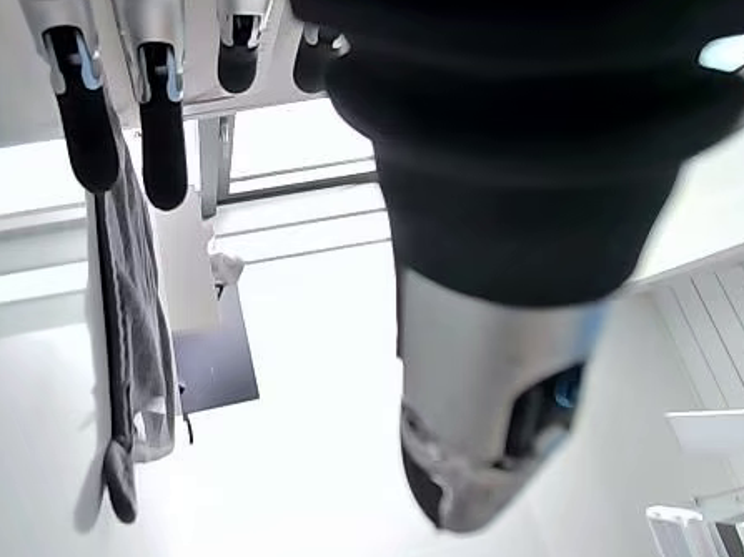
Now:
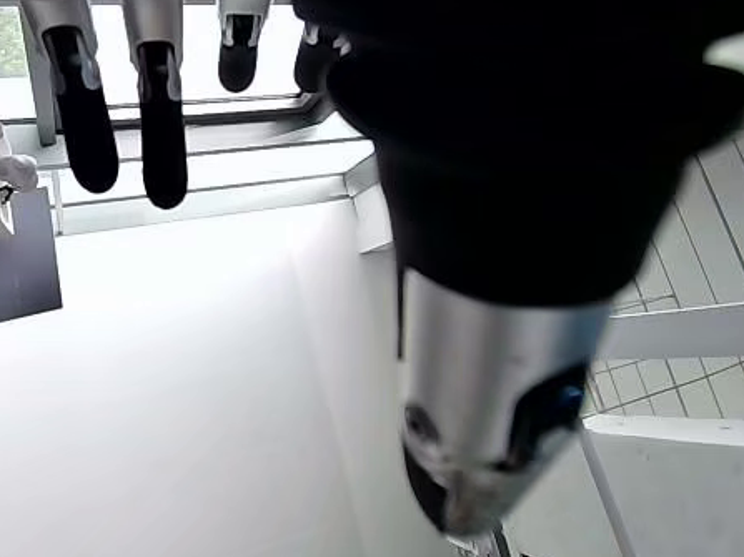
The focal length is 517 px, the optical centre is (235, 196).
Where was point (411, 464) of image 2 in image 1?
on the gripper
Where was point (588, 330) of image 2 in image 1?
on the gripper
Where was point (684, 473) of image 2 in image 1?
out of view
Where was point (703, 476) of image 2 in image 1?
out of view
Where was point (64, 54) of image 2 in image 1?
on the gripper
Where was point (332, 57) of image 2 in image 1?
on the gripper
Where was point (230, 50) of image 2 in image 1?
on the gripper
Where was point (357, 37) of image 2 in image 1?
on the gripper
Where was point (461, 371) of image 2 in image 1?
on the gripper
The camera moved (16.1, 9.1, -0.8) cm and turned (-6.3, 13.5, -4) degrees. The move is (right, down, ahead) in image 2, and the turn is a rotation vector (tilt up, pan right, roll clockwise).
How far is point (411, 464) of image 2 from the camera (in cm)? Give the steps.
Same point in image 1: it moves with the camera, so can't triangulate
Estimated depth ≈ 8.7 cm
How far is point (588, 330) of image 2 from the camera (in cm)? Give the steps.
Same point in image 1: it moves with the camera, so can't triangulate
Estimated depth ≈ 6.6 cm
